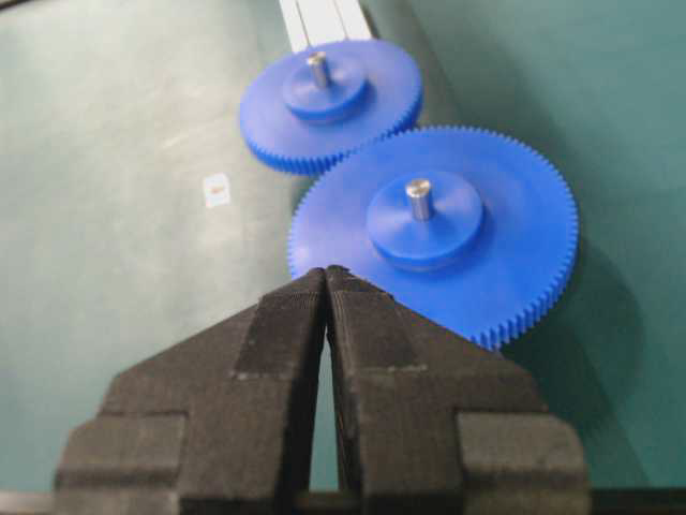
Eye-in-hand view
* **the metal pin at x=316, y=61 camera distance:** 41 centimetres
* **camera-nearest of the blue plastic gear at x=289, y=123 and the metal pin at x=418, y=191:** the metal pin
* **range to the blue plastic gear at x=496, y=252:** 34 centimetres
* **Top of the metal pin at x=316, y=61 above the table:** 8 centimetres
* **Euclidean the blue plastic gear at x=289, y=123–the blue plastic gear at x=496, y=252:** 16 centimetres
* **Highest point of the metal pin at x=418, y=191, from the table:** 8 centimetres
